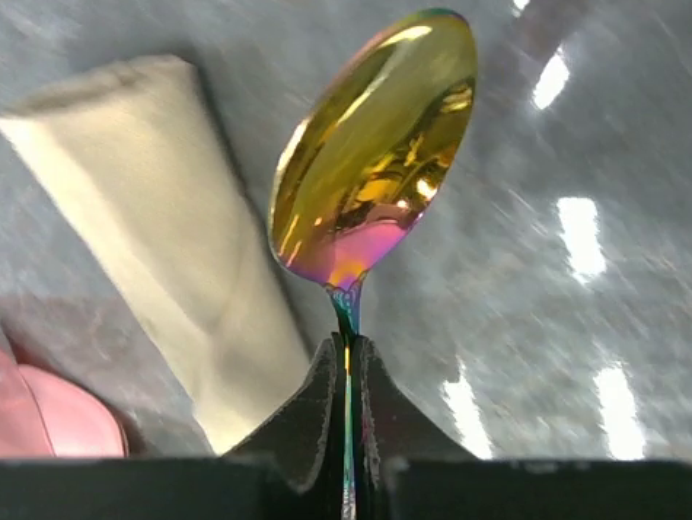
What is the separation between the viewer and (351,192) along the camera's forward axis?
0.383 ft

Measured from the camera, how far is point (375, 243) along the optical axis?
127mm

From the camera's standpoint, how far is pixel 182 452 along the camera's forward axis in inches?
16.68

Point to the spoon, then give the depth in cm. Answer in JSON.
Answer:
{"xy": [367, 160], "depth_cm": 11.4}

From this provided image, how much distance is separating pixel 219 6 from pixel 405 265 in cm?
10.2

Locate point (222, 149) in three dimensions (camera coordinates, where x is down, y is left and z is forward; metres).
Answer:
(-0.040, 0.044, 0.207)

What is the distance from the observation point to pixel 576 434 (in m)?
0.194

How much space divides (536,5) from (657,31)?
27 mm

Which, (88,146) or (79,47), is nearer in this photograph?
(88,146)

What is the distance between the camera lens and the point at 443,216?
0.575 feet

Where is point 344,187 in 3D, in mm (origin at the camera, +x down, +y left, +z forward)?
(-15, 0, 115)

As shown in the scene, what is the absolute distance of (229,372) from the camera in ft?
0.801

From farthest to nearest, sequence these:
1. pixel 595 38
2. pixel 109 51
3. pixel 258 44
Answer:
pixel 109 51 → pixel 258 44 → pixel 595 38

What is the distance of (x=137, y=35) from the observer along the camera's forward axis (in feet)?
0.680

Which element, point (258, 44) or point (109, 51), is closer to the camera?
point (258, 44)

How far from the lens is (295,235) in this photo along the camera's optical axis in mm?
118

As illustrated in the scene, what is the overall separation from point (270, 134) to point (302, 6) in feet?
0.153

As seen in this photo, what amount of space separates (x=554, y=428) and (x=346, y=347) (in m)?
0.102
